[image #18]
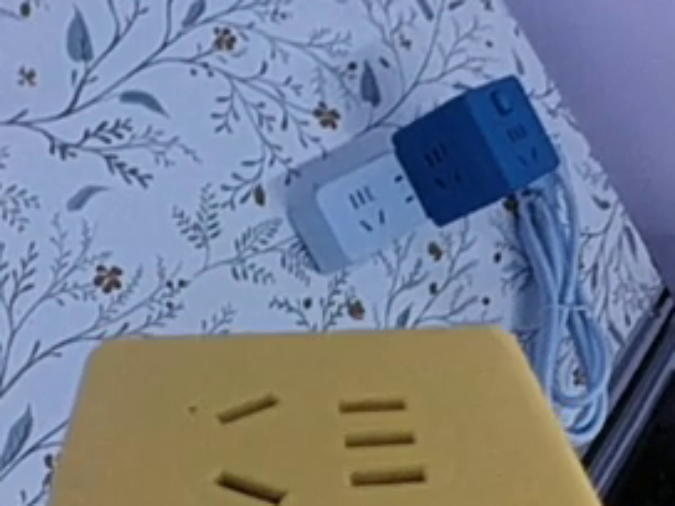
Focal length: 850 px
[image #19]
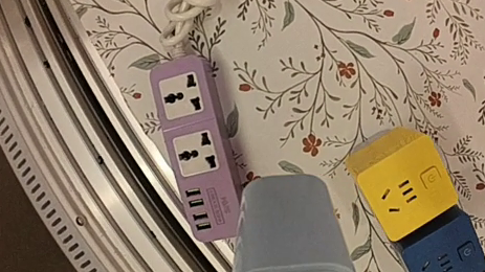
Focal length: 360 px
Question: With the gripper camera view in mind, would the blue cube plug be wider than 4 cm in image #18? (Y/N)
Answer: Y.

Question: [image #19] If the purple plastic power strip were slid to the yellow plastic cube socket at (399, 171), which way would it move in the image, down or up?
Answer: Down.

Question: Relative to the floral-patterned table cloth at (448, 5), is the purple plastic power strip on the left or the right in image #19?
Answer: Left.

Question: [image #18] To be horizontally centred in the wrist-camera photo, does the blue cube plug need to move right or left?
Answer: Left.

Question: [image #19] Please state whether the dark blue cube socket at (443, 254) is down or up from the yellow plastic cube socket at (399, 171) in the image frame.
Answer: Down.

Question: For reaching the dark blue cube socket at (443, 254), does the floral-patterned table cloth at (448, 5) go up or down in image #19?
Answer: Down.

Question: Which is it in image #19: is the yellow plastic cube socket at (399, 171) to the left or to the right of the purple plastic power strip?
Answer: Right.

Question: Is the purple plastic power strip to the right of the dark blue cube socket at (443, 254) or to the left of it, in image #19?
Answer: Left.

